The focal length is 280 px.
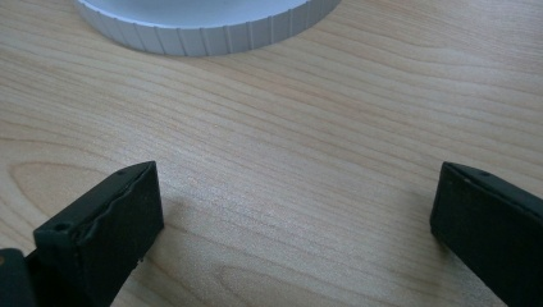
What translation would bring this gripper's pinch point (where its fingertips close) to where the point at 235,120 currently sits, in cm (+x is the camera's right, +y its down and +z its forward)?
(-2.3, -2.0, 0.1)

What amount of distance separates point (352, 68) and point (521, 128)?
0.235 feet

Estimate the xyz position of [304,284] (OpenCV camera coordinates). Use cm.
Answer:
(1.0, 4.1, 8.6)

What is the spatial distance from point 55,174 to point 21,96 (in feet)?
0.151

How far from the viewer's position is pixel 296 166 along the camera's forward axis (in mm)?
104

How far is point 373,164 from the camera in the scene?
0.343 feet

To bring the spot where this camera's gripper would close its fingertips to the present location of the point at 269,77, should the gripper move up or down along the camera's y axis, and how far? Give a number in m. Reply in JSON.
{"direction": "up", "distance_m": 0.040}

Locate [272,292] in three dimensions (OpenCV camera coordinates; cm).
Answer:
(0.0, 4.3, 8.5)

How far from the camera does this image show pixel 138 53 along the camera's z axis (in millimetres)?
131

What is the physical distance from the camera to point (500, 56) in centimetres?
12.9

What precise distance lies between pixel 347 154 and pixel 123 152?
0.086 meters

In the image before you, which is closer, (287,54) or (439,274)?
(439,274)

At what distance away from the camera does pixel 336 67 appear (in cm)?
12.6

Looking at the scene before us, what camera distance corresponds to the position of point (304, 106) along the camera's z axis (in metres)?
0.117

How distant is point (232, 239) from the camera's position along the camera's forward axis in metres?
0.092

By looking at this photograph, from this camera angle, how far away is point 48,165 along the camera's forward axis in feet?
0.344

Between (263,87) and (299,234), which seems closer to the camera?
(299,234)

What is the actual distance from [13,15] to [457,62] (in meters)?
0.222

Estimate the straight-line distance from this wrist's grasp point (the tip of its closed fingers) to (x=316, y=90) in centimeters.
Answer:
3.6

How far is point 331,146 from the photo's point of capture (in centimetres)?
10.8

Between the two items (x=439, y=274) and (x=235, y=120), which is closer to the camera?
(x=439, y=274)

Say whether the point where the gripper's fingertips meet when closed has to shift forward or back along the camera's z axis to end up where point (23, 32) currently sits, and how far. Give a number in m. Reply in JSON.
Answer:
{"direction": "forward", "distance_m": 0.026}

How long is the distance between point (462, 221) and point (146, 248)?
0.083 m

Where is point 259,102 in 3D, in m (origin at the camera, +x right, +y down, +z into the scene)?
(-0.005, -0.021, 0.118)

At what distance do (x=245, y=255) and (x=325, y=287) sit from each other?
27 millimetres
